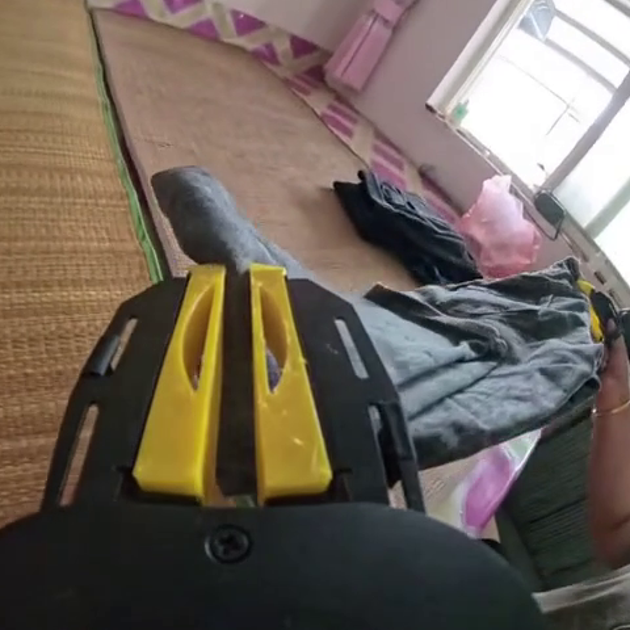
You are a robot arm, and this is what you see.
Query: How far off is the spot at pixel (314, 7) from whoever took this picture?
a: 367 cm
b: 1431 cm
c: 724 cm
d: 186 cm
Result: d
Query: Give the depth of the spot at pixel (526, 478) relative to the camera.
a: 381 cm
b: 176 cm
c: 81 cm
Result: b
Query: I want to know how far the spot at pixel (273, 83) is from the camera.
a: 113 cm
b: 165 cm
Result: b
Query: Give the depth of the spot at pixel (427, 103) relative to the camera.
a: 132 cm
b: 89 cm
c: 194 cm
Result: c
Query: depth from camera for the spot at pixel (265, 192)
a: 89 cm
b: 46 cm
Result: a
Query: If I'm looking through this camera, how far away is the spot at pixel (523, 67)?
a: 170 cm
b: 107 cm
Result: a
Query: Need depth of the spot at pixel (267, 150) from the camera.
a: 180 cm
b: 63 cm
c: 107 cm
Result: c
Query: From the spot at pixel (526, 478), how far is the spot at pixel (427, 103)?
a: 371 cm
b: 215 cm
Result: b
